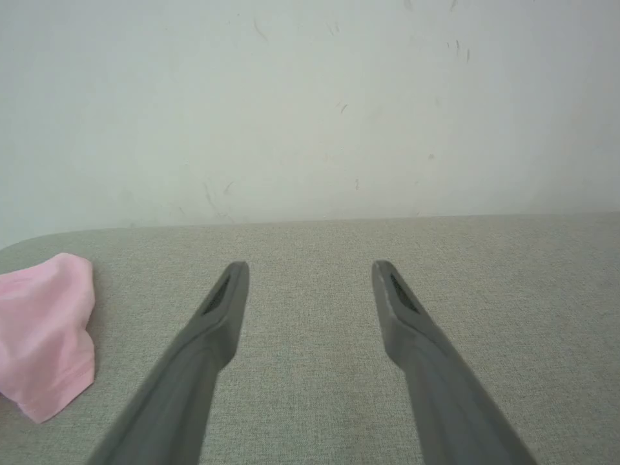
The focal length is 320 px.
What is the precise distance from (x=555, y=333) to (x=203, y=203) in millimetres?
534

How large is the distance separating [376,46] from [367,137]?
0.133m

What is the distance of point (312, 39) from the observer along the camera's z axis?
1.428 ft

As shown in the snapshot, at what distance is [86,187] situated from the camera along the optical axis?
56.5cm

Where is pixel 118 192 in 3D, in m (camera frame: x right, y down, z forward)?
(-0.339, -0.072, 0.572)

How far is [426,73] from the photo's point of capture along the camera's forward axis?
45.9 centimetres

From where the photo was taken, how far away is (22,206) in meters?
0.587

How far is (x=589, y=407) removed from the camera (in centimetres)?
20.1

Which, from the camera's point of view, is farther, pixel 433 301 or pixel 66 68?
pixel 66 68

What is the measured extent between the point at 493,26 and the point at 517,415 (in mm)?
483

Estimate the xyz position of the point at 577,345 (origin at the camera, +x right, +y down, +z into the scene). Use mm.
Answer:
(211, 90, 240)

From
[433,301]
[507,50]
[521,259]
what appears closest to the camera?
[433,301]

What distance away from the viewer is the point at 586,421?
0.639 feet

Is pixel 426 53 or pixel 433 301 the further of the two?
pixel 426 53

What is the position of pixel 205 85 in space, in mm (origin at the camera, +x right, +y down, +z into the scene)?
(-154, -218, 471)

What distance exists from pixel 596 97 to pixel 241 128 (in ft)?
1.890

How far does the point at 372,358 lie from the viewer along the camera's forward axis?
0.240 m

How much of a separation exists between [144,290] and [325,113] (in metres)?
0.353

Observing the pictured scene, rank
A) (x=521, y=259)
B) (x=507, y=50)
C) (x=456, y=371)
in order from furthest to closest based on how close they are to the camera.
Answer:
(x=507, y=50) > (x=521, y=259) > (x=456, y=371)

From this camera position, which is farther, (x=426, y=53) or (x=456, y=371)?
(x=426, y=53)

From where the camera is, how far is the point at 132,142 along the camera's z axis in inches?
20.48

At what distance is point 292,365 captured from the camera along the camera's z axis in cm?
23.8

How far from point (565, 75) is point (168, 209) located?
69.8 centimetres
